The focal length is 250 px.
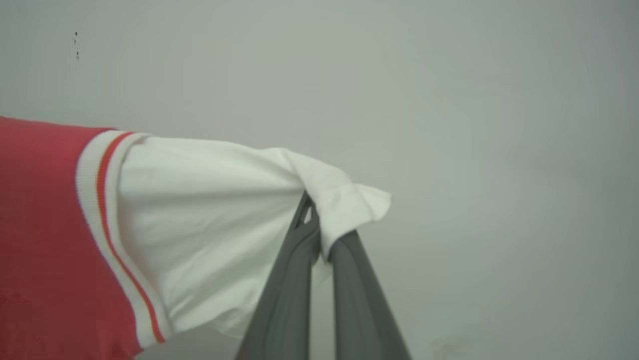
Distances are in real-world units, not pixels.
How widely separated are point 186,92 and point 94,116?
0.419 ft

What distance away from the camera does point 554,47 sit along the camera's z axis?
1.073 ft

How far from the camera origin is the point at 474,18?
0.326 metres

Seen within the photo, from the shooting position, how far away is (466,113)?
1.138ft

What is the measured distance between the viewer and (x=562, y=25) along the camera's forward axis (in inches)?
12.56

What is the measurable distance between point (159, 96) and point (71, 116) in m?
0.124

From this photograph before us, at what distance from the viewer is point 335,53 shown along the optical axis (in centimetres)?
35.5

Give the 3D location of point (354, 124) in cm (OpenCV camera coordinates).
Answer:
(5.5, -7.9, 36.6)

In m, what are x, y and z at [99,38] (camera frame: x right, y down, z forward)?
(-0.318, -0.203, 0.336)

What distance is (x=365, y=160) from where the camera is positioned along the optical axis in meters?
0.350

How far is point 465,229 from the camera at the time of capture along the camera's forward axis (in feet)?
1.197

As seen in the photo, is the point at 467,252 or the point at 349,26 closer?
the point at 349,26

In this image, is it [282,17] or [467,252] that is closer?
[282,17]

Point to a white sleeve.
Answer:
[209, 210]

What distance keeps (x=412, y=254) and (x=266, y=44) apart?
38.9 cm

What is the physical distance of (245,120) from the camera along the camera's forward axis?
38.1cm

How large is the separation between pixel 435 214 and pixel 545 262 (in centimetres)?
22.3
